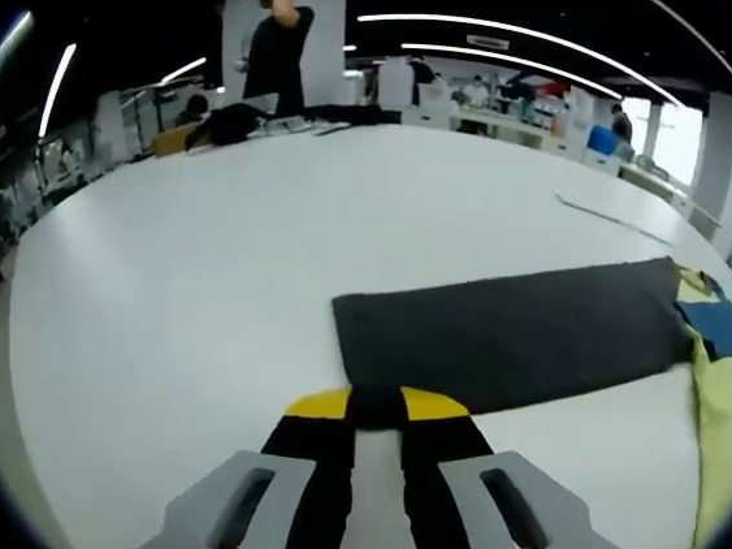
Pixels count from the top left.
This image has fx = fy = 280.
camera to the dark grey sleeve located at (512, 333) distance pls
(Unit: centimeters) Looks like 15.1 cm.
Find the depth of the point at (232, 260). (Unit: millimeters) It's roughly 226 mm from the lens.
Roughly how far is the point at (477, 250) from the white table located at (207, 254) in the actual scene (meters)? Looks like 0.258 m.
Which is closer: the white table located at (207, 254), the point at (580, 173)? Should be the white table located at (207, 254).
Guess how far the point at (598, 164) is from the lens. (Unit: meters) 1.515 m from the camera.
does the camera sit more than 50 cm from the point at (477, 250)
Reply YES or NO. NO
